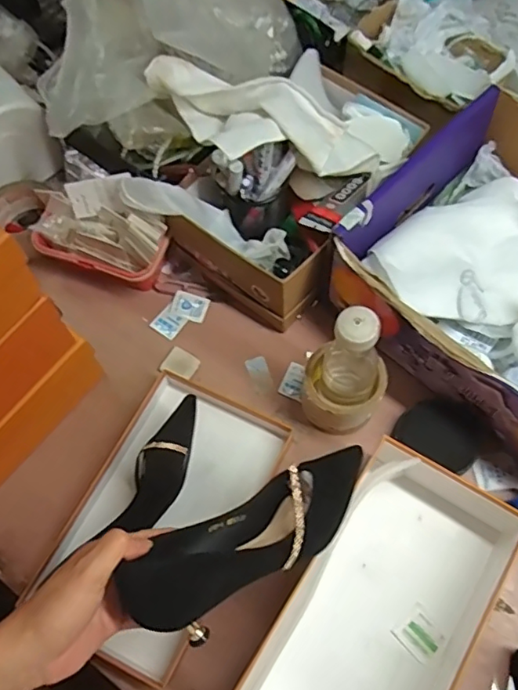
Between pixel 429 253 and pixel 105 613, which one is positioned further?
pixel 429 253

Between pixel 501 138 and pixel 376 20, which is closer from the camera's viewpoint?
pixel 501 138

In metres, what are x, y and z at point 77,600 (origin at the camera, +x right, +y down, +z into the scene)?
(-0.119, 0.168, 0.361)

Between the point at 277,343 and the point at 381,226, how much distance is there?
7.37 inches

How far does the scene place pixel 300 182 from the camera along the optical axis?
2.345 feet

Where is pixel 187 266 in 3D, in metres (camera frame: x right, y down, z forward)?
(-0.092, -0.100, 0.754)

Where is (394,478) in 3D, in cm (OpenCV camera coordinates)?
(15.3, 15.1, 61.3)

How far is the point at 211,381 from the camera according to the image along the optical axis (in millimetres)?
697

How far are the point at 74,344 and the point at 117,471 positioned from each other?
0.152 meters

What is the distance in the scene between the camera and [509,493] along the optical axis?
61.0 centimetres

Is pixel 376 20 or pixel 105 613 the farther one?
pixel 376 20

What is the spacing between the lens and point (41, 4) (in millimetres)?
907

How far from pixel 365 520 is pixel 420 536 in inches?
2.52

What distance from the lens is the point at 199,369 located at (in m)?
0.704

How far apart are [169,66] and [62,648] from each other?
0.601 m

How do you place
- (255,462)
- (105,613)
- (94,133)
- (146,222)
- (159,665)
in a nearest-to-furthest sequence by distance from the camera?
(105,613) < (159,665) < (255,462) < (146,222) < (94,133)

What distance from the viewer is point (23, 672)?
13.74 inches

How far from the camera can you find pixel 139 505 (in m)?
0.584

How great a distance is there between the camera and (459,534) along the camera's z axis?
594 millimetres

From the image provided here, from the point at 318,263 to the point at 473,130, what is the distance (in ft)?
0.857

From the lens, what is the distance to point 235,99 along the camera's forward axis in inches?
27.34

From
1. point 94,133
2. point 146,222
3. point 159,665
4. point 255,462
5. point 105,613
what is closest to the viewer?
point 105,613

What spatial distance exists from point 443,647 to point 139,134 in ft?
2.136
